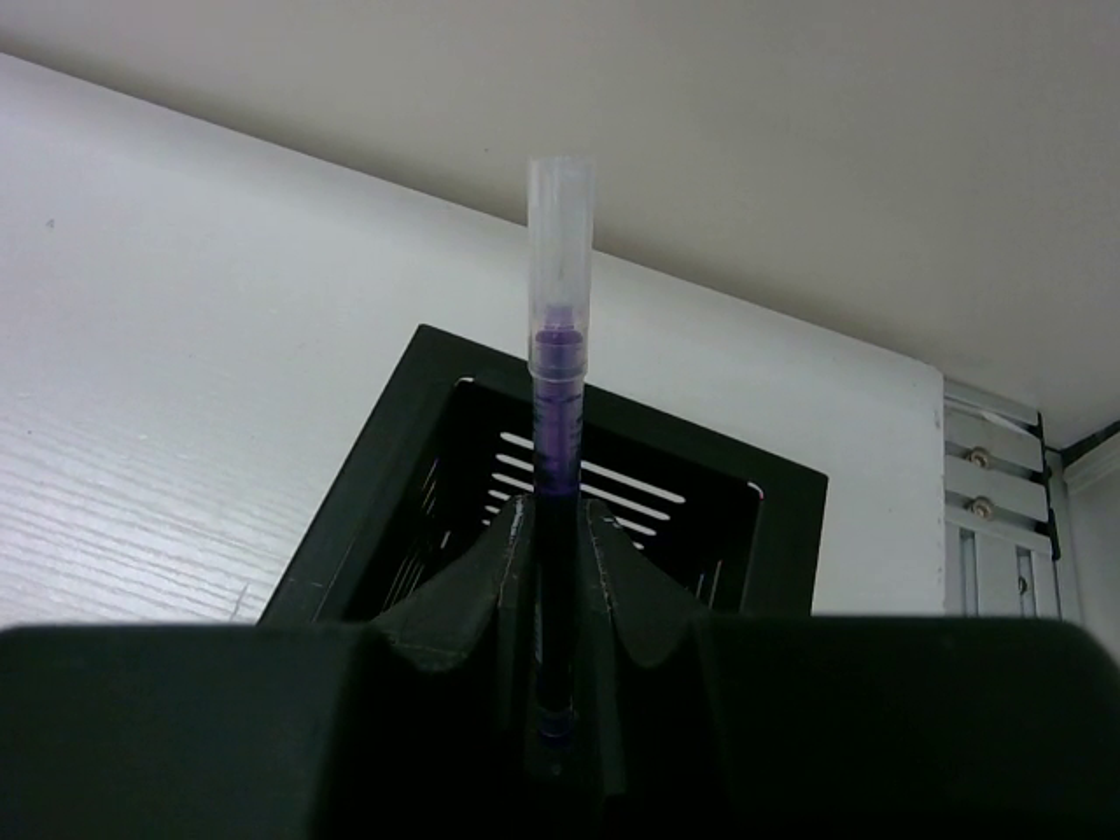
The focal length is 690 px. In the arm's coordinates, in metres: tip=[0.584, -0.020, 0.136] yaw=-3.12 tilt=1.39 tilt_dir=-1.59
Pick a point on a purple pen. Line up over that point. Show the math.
Purple pen: at (557, 352)
Going straight down, the gripper lands at: (554, 513)
Gap right in the image: about -0.005 m
Gap up in the image: about 0.022 m
Image right, in the arm's axes = (cos(yaw), sin(yaw)) = (cos(-3.12), sin(-3.12)) = (-1.000, -0.022)
Image up, in the arm's axes = (-sin(yaw), cos(yaw)) = (0.022, -1.000)
Move = gap right * image right + gap up * image up = -0.005 * (-1.000, -0.022) + 0.022 * (0.022, -1.000) = (0.005, -0.022) m
Goal = tip + move = (0.584, -0.020) + (0.005, -0.022) = (0.589, -0.042) m
Length of the move = sqrt(0.005^2 + (-0.022)^2) = 0.023 m
Lined up before the move (within 0.02 m)? 0.023 >= 0.02, so no
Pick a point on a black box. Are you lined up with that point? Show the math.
Black box: at (394, 445)
Going straight down, the gripper lands at: (554, 513)
Gap right in the image: about -0.036 m
Gap up in the image: about 0.014 m
Image right, in the arm's axes = (cos(yaw), sin(yaw)) = (cos(-3.12), sin(-3.12)) = (-1.000, -0.022)
Image up, in the arm's axes = (-sin(yaw), cos(yaw)) = (0.022, -1.000)
Move = gap right * image right + gap up * image up = -0.036 * (-1.000, -0.022) + 0.014 * (0.022, -1.000) = (0.036, -0.013) m
Goal = tip + move = (0.584, -0.020) + (0.036, -0.013) = (0.620, -0.033) m
Length of the move = sqrt(0.036^2 + (-0.013)^2) = 0.038 m
Lined up (within 0.02 m)? 0.038 >= 0.02, so no
